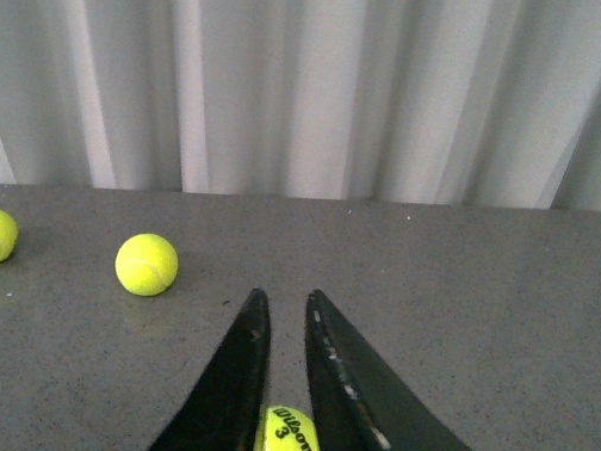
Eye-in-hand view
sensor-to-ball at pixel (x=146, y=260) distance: 50.3cm
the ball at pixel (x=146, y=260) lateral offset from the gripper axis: left 10.6cm
